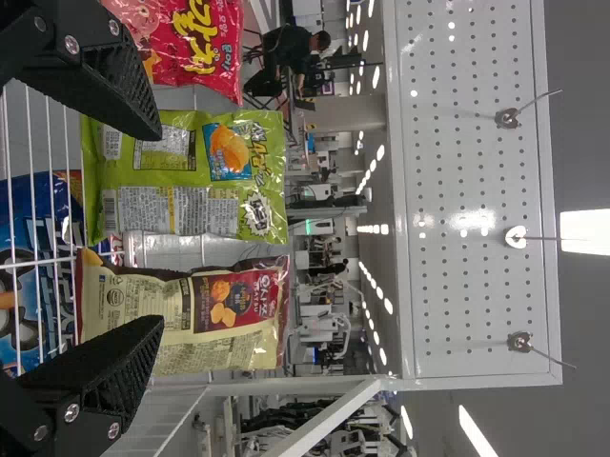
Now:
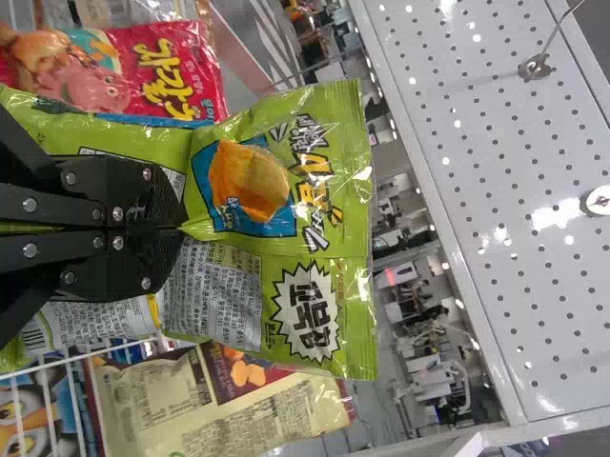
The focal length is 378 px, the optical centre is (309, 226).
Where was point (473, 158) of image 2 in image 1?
[439, 175]
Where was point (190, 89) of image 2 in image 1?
[215, 29]
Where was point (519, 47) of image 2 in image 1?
[502, 96]
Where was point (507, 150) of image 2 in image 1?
[466, 178]
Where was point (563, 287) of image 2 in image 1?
[470, 289]
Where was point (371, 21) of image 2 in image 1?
[396, 25]
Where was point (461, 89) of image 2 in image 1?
[449, 115]
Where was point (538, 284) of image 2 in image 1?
[454, 284]
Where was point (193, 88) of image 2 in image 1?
[219, 29]
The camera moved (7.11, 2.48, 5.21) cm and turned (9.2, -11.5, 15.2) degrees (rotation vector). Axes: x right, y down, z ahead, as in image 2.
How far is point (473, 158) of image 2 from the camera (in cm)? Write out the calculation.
Match in image 1: (439, 175)
Lens distortion: small
Without the rotation = (439, 175) rotated by (-9.2, 11.5, -15.2) degrees = (516, 188)
Shift in x = 516 − 473 = 43 px
Pixels from centre = 516 − 309 = 207 px
Depth = (focal length × move right − pixels from centre × move ahead) ÷ shift = (378 × 7.11 − 207 × 5.21) ÷ 43 = (2687.58 − 1078.47) ÷ 43 = 1609.11 ÷ 43 = 37.4 cm
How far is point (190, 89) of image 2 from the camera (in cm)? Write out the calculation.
Match in image 1: (215, 29)
Lens distortion: small
Without the rotation = (215, 29) rotated by (-9.2, 11.5, -15.2) degrees = (260, 124)
Shift in x = 260 − 190 = 70 px
Pixels from centre = 260 − 309 = -49 px
Depth = (focal length × move right − pixels from centre × move ahead) ÷ shift = (378 × 7.11 − (-49) × 5.21) ÷ 70 = (2687.58 − (-255.29)) ÷ 70 = 2942.87 ÷ 70 = 42.0 cm
